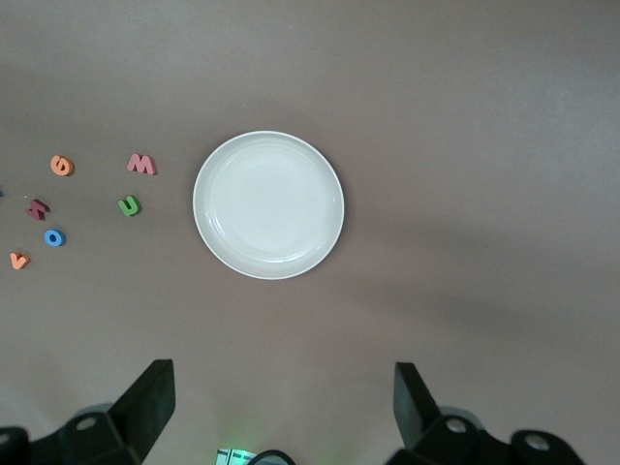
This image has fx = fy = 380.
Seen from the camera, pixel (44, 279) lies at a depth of 0.568 metres.
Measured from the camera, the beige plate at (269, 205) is 0.510 metres away.
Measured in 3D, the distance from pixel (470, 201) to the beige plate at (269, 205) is 0.268 metres.
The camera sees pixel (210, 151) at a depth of 0.496 metres.
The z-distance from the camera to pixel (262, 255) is 0.531 metres.
